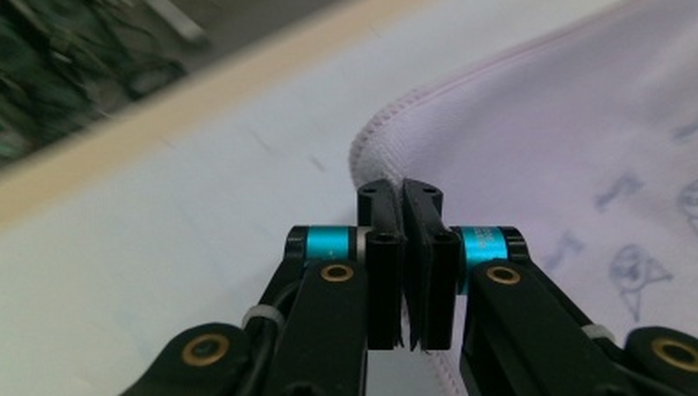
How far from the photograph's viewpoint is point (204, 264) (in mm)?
241

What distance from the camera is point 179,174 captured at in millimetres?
282

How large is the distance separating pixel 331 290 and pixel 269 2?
5.550ft

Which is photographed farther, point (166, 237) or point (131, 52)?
point (131, 52)

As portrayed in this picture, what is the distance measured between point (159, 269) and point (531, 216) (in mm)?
224

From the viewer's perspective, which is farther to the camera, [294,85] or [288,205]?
[294,85]

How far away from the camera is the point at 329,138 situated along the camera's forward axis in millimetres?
283

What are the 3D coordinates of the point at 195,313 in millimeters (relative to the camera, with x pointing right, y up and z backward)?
(-89, -67, -225)

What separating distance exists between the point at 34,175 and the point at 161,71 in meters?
1.195

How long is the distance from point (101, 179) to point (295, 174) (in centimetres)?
14.9

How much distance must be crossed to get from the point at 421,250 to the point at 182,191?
23.4 centimetres

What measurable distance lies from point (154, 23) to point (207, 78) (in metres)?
1.463

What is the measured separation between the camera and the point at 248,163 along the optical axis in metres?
0.280

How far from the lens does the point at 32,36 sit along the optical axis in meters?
1.195

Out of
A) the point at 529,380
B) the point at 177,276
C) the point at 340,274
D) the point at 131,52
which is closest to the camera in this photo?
the point at 529,380

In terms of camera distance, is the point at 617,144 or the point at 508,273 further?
the point at 617,144

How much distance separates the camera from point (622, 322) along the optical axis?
0.185 metres

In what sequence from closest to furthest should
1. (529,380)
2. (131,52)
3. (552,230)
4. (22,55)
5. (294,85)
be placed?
(529,380)
(552,230)
(294,85)
(22,55)
(131,52)

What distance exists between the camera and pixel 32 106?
1249mm

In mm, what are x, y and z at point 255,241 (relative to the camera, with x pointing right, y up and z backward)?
(-59, -27, -245)

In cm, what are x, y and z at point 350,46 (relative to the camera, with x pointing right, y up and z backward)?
(0.2, 13.4, -33.9)

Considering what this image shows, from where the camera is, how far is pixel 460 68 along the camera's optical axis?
12.07 inches

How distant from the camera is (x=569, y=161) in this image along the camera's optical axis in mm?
216
